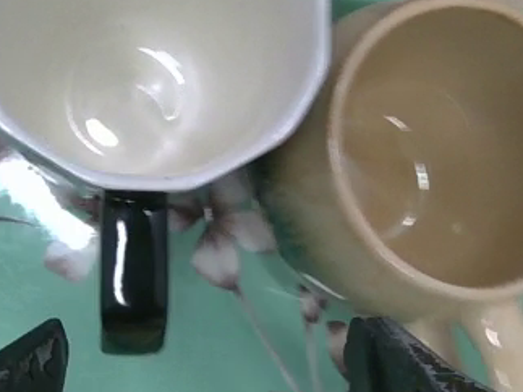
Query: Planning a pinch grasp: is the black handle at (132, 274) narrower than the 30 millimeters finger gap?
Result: yes
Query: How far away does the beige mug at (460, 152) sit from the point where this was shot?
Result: 247 millimeters
